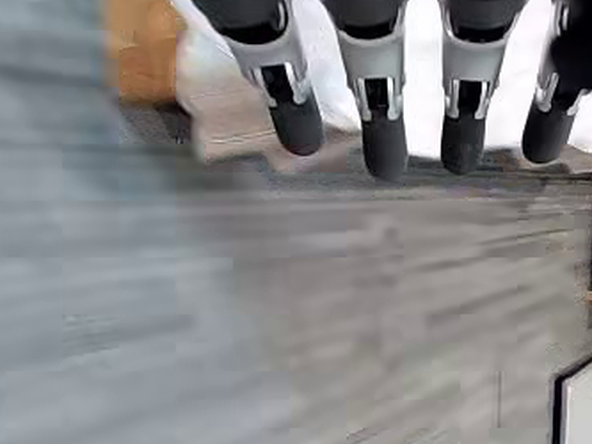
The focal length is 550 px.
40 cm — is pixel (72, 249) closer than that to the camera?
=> no
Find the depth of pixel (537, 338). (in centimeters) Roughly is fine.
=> I'd estimate 132 cm.
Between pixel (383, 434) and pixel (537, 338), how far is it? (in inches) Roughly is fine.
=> Close to 23 in.
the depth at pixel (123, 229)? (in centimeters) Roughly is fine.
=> Depth: 69 cm.
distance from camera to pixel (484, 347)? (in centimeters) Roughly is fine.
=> About 117 cm.
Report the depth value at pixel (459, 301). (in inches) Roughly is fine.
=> Its depth is about 43 in.
